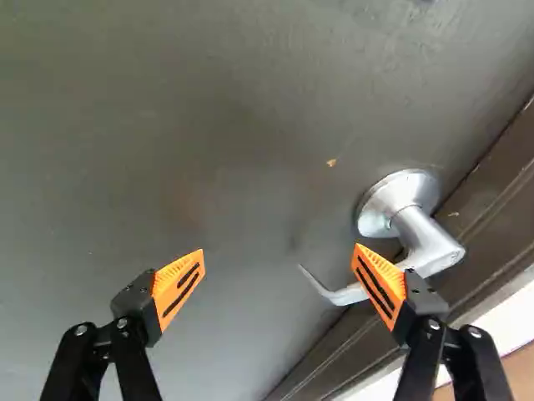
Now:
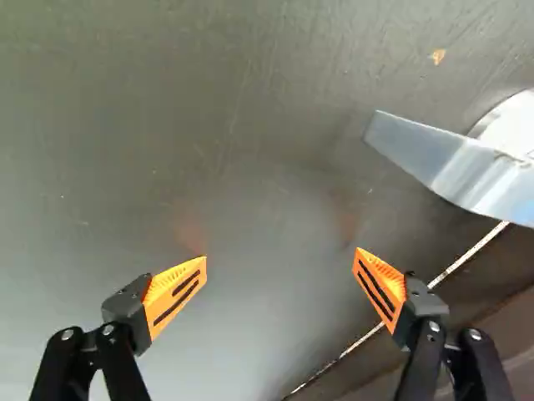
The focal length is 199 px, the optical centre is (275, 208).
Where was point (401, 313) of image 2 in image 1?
on the gripper
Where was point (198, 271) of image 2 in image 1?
[198, 263]
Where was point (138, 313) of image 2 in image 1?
on the gripper
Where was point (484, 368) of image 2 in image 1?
on the gripper
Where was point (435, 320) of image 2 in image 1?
on the gripper
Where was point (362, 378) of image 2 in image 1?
[318, 333]
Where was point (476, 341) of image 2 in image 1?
on the gripper
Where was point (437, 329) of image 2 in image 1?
on the gripper
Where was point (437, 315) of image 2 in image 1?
on the gripper
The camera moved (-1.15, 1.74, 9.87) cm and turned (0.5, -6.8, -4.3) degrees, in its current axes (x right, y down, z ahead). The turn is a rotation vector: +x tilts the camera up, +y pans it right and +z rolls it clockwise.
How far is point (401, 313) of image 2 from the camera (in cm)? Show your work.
Match in image 1: it moves with the camera, so can't triangulate
Depth by eye: about 11.5 cm
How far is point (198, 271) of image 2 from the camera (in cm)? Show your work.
Match in image 1: (198, 263)
Lens distortion: small
Corrected for the turn = (198, 263) rotated by (-0.5, 6.8, 4.3) degrees = (220, 258)
Shift in x = 220 - 198 = 22 px
Pixels from centre = 220 - 275 = -55 px
Depth = (focal length * move right - pixels from centre * move ahead) / shift = (199 * (-1.15) - (-55) * 9.87) / 22 = (-228.85 - (-542.85)) / 22 = 314 / 22 = 14.3 cm
